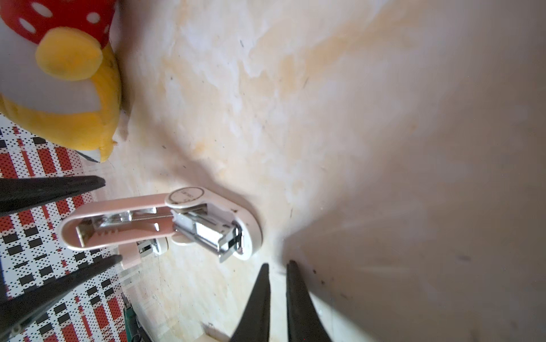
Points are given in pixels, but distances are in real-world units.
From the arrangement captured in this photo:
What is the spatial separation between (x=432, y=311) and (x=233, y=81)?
0.113 meters

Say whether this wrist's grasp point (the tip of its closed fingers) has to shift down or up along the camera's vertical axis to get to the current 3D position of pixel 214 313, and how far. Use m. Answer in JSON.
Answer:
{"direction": "down", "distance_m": 0.073}

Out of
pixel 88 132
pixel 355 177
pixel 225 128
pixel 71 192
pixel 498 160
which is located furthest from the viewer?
pixel 88 132

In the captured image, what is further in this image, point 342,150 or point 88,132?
point 88,132

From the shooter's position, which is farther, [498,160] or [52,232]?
[52,232]

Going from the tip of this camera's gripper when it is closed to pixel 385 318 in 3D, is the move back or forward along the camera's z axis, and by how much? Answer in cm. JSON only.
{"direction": "back", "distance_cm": 2.3}

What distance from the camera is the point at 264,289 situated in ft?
0.244

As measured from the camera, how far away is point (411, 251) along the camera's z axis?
61mm

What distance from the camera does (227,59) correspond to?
9.3cm

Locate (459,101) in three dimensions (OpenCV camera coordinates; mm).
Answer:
(45, -15, 47)

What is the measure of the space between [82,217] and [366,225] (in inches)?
5.52

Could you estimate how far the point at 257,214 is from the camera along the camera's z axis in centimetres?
10.5

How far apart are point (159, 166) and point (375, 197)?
7.19 inches

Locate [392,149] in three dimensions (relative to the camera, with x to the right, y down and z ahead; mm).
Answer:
(35, -5, 58)

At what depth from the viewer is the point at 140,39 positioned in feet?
0.480

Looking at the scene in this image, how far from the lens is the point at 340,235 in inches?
2.98

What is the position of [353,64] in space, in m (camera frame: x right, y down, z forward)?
(0.024, -0.030, 0.059)

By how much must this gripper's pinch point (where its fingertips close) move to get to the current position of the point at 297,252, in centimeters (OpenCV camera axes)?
(1.1, -1.2, -0.2)

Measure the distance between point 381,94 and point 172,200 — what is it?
11.9 cm

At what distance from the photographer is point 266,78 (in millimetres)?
81

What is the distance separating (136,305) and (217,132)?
1.958 ft

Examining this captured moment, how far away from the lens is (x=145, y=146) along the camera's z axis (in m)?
0.193

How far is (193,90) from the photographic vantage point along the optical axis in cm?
11.6

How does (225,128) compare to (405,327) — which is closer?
(405,327)

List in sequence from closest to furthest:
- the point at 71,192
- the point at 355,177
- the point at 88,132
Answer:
the point at 355,177, the point at 71,192, the point at 88,132

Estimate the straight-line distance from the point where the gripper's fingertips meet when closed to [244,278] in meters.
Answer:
0.044

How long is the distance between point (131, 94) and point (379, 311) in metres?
0.243
